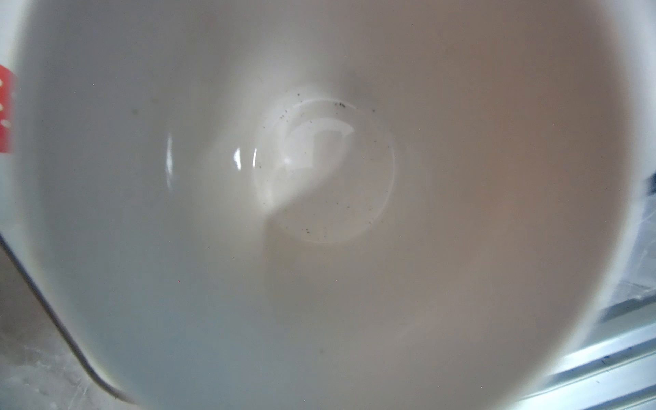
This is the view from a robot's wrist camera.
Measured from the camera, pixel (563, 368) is 14.2 centimeters away.
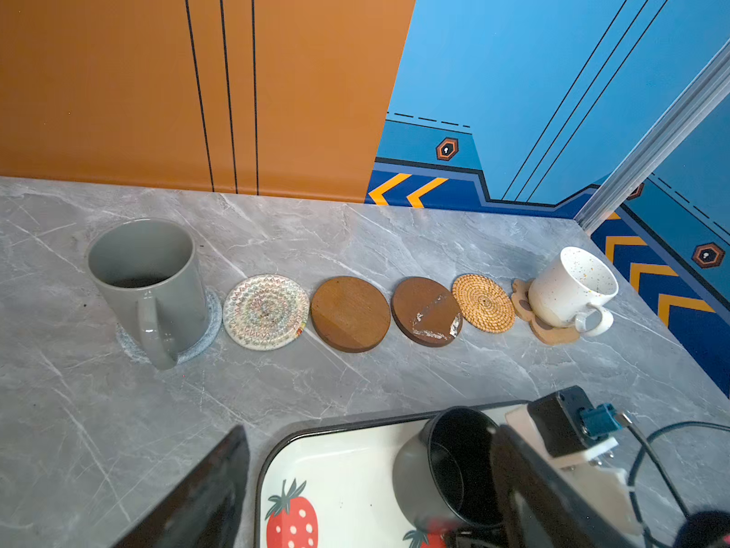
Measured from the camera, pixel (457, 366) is 41.5 centimeters away.
